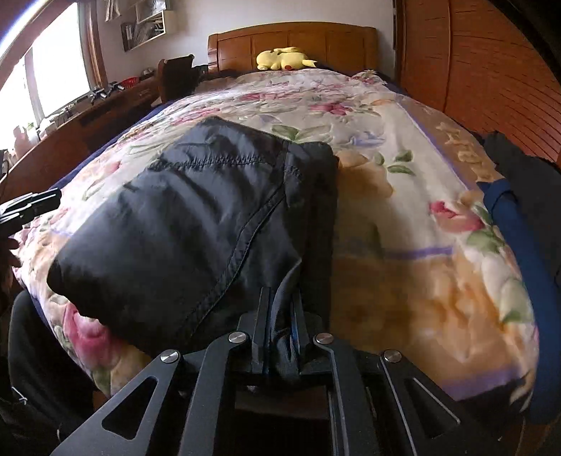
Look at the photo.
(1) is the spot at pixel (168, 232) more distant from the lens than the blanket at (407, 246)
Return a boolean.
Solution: false
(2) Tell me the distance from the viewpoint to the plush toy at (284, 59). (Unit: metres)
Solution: about 1.245 metres
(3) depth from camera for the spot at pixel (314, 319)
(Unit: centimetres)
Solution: about 8.9 centimetres
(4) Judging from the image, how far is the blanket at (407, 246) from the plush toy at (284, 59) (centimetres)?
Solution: about 162.5 centimetres
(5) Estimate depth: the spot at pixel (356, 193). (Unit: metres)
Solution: about 0.251 metres
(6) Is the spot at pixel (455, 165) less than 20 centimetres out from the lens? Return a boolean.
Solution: false
